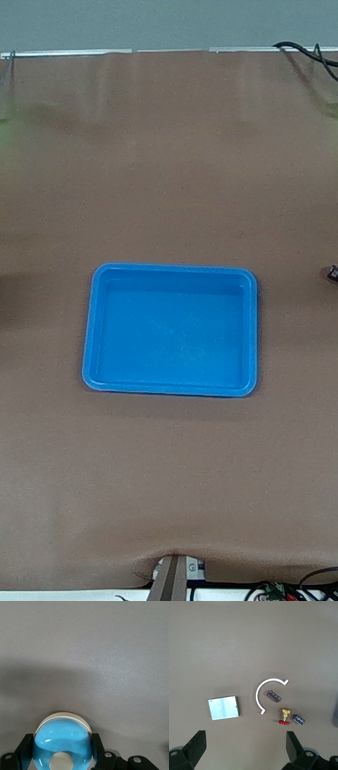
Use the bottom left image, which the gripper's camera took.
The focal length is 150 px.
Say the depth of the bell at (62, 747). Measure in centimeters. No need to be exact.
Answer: About 13 centimeters
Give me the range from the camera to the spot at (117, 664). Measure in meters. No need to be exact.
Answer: About 0.17 meters
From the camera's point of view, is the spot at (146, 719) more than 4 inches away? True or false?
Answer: True
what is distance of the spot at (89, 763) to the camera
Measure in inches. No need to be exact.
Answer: About 5 inches
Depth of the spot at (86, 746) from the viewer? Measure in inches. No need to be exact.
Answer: About 5 inches
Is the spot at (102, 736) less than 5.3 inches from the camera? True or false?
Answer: False
